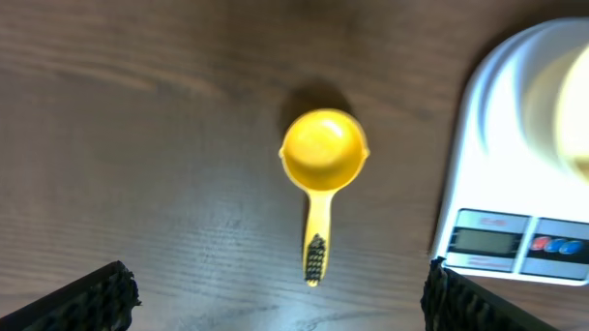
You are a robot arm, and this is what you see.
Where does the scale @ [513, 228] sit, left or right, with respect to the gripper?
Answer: right
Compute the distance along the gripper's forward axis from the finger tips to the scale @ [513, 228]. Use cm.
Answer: about 15.1 cm
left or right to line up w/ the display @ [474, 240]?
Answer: right
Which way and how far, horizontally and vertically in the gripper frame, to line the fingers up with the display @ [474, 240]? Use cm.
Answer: 16.7 cm to the right, then 9.9 cm down
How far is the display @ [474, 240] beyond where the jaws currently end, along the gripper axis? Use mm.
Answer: about 148 mm
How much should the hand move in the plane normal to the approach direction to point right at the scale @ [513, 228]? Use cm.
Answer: 20.0 cm to the right, then 8.9 cm down
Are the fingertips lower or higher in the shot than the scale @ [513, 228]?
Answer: lower
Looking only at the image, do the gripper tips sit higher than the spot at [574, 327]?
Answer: yes
